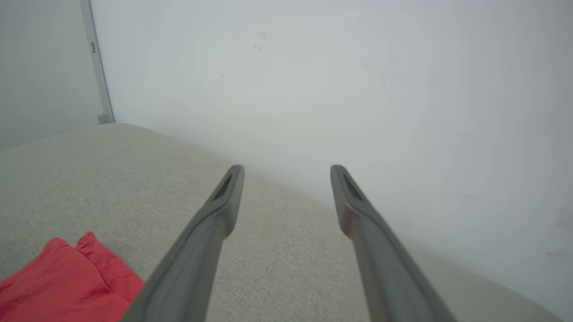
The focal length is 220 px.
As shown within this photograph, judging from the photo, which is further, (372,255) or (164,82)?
(164,82)

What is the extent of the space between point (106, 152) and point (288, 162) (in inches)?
16.60

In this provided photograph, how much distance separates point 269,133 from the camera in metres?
0.60

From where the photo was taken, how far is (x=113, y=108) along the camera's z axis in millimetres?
927

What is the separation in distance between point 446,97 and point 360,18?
220 millimetres

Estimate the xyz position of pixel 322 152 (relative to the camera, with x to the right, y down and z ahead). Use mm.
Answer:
(93, -18, 552)

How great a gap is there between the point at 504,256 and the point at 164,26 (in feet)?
3.42

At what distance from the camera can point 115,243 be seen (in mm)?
288

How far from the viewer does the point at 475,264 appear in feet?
1.61

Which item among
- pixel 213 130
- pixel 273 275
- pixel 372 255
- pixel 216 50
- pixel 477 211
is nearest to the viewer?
pixel 372 255

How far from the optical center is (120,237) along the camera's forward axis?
29.7 cm

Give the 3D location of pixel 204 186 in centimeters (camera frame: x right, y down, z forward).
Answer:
(-15.7, 5.2, 42.6)

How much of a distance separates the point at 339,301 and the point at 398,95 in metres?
0.38

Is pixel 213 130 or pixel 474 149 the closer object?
pixel 474 149

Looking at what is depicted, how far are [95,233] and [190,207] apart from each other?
0.13 metres

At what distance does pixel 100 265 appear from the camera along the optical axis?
0.25m

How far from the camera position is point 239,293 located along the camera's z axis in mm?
263

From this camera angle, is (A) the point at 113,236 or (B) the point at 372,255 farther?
(A) the point at 113,236

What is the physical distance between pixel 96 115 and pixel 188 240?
114.6 cm

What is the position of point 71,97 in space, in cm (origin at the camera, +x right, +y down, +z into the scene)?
(-80.6, -23.4, 79.1)

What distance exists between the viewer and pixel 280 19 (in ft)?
1.56

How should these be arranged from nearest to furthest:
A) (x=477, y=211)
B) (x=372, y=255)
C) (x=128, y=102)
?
(x=372, y=255) → (x=477, y=211) → (x=128, y=102)

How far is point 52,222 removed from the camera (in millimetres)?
297
